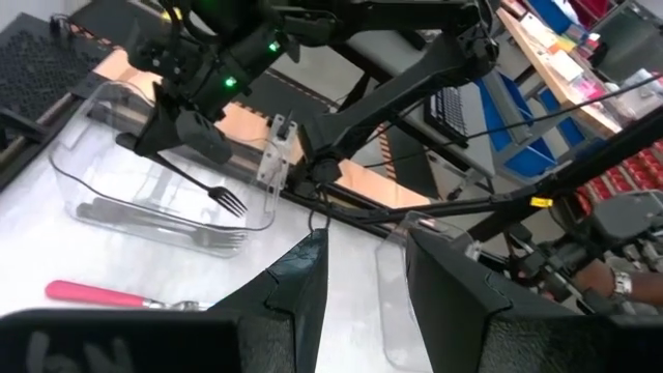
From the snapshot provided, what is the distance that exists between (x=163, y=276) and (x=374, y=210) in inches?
15.27

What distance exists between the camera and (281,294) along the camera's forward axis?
65 millimetres

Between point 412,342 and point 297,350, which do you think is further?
point 412,342

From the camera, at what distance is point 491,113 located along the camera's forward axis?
8.217 ft

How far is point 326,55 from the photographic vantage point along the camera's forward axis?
2.801 metres

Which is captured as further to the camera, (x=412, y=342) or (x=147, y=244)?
(x=412, y=342)

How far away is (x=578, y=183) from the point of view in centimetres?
54.6

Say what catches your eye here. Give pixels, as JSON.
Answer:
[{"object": "black fork", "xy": [219, 194]}]

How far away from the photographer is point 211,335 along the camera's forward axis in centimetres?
3.5

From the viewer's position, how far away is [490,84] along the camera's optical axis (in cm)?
255.7

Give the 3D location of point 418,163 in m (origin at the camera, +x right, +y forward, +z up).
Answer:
(0.647, 2.595, 0.206)

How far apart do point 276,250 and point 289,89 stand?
72.77 inches

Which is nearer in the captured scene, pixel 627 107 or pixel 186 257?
pixel 186 257

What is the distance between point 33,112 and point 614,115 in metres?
3.228

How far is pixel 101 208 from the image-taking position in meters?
0.439

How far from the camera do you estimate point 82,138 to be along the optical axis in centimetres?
47.7

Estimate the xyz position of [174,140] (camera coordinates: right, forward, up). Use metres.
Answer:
(-0.175, 0.366, 0.054)

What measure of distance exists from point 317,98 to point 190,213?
1.929m
